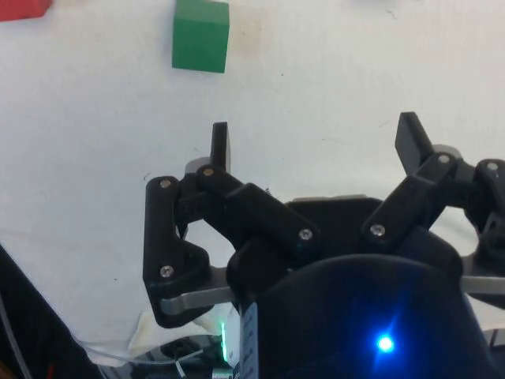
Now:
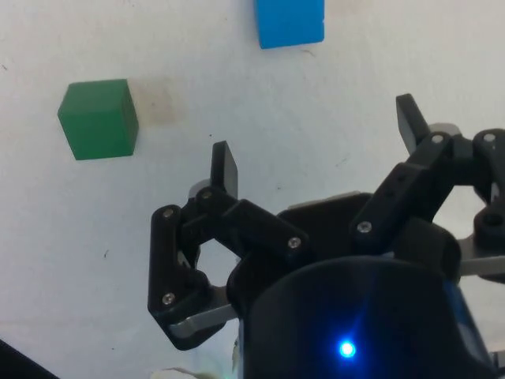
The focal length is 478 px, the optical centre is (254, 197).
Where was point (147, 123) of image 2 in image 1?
[231, 51]
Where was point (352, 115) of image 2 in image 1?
[409, 82]
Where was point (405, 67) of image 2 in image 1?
[465, 47]
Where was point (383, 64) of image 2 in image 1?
[449, 40]
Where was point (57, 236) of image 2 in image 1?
[106, 149]
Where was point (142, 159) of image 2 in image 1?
[214, 85]
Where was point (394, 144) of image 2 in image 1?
[434, 118]
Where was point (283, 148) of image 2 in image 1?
[341, 101]
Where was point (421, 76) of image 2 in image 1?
[475, 58]
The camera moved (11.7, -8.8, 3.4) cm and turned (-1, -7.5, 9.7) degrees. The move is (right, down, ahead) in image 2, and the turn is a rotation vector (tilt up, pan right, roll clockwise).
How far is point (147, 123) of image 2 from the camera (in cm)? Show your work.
Same point in image 1: (231, 51)
Lens distortion: small
Without the rotation = (231, 51) rotated by (1, 7.5, -9.7) degrees = (268, 43)
Parallax in x = 268 − 147 = 121 px
Pixels from centre = 268 − 254 = 14 px
Depth = (focal length × move right − pixels from centre × move ahead) / parallax = (478 × 11.7 − 14 × 3.4) / 121 = (5592.6 − 47.6) / 121 = 5545 / 121 = 45.8 cm
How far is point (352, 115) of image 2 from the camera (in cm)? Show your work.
Same point in image 1: (409, 82)
Lens distortion: small
Without the rotation = (409, 82) rotated by (1, 7.5, -9.7) degrees = (458, 36)
Parallax in x = 458 − 352 = 106 px
Pixels from centre = 458 − 254 = 204 px
Depth = (focal length × move right − pixels from centre × move ahead) / parallax = (478 × 11.7 − 204 × 3.4) / 106 = (5592.6 − 693.6) / 106 = 4899 / 106 = 46.2 cm
